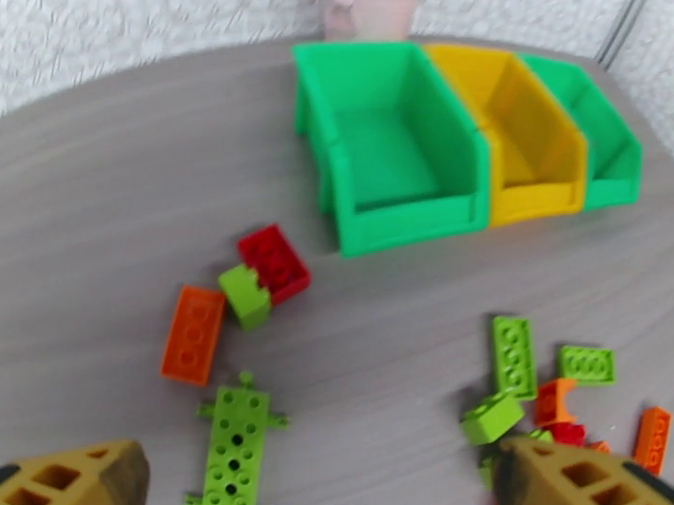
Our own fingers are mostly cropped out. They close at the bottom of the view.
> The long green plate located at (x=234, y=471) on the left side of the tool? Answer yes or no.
yes
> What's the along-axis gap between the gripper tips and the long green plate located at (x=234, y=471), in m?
0.081
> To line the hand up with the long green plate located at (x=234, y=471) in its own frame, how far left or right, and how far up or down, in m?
left: 0.049, down: 0.120
